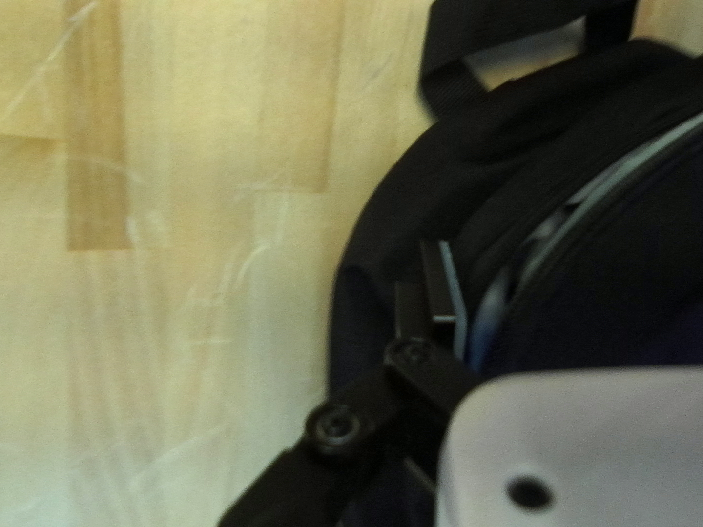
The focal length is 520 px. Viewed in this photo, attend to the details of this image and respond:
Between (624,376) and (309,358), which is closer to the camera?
(624,376)

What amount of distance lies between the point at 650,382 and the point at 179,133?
0.482 feet

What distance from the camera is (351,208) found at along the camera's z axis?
8.12 inches

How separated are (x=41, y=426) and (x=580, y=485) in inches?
6.50

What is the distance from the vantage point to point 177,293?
179mm

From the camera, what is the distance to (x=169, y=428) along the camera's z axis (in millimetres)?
190

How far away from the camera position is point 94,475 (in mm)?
181

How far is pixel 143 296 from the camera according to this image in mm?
174

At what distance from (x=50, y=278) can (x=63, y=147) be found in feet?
0.127

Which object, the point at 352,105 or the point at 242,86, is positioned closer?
the point at 242,86

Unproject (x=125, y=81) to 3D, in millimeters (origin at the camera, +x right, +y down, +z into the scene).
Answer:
(-66, -54, 155)

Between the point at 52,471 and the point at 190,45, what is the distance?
5.63 inches

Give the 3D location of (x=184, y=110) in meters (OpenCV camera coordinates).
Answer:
(-0.052, -0.048, 0.165)

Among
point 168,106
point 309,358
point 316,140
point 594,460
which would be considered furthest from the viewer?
point 309,358

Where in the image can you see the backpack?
(450, 175)

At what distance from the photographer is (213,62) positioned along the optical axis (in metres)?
0.166

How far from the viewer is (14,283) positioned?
154mm

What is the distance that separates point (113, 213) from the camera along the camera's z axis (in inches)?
6.41
